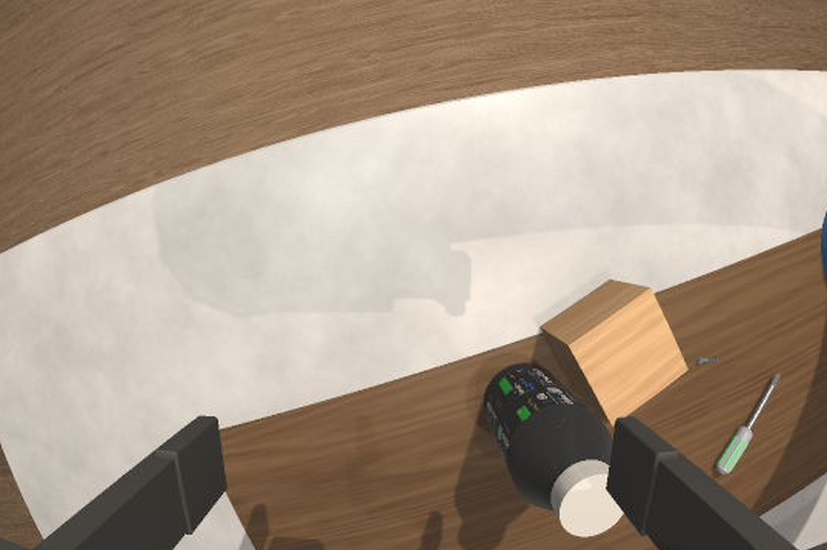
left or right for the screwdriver right
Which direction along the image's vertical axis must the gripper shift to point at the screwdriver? down
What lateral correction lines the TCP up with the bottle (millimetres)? right by 59
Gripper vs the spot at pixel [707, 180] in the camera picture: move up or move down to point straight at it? up
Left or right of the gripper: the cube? right
